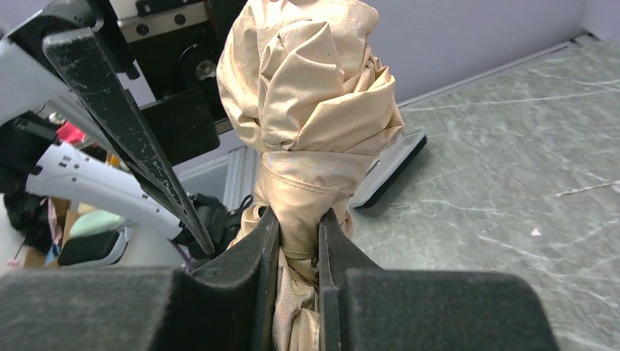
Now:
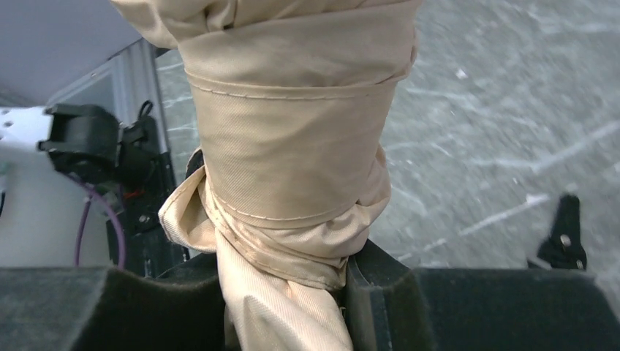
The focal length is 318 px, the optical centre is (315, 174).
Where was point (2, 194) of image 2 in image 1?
[126, 242]
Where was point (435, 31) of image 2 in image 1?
[512, 186]
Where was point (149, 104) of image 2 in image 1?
[251, 196]
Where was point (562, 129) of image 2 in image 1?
out of view
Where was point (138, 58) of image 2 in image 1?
[251, 156]
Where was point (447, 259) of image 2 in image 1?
out of view
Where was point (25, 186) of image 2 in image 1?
[143, 240]
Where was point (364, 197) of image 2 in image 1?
moved
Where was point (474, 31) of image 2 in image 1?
[552, 194]
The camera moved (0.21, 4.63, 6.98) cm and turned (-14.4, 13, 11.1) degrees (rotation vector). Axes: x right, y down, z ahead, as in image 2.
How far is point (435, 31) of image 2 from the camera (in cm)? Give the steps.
Same point in image 1: (512, 186)
Lens distortion: small
With the camera's turn undone = (512, 186) rotated by (14.4, -13, -11.1) degrees = (419, 79)
Shift in y = 79 - 31 = 48 px
Pixels from centre = 79 - 174 = -95 px
Depth = (focal length * move down - pixels from centre * move ahead) / shift = (318 * 4.63 - (-95) * 6.98) / 48 = (1472.34 - (-663.1)) / 48 = 2135.44 / 48 = 44.5 cm
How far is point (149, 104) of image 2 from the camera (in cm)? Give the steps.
Same point in image 1: (251, 196)
Lens distortion: small
With the camera's turn undone = (251, 196) rotated by (14.4, -13, -11.1) degrees = (168, 135)
Shift in y = 135 - 104 = 31 px
Pixels from centre = 135 - 174 = -39 px
Depth = (focal length * move down - pixels from centre * move ahead) / shift = (318 * 4.63 - (-39) * 6.98) / 31 = (1472.34 - (-272.22)) / 31 = 1744.56 / 31 = 56.3 cm
